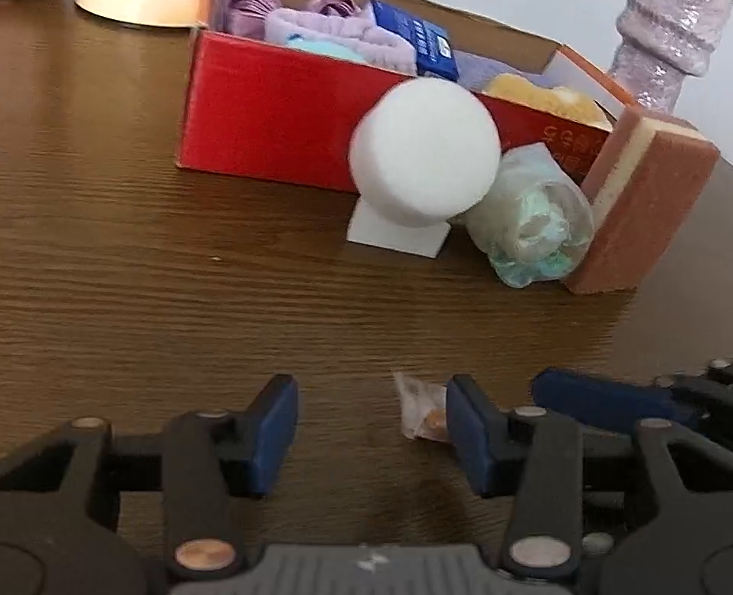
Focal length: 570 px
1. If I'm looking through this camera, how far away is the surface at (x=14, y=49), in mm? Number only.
299
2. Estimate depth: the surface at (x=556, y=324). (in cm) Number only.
25.8
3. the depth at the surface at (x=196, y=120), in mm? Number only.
238
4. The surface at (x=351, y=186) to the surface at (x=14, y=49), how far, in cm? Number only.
25.0
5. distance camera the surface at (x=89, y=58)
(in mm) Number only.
316
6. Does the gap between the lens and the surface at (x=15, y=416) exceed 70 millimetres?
Yes
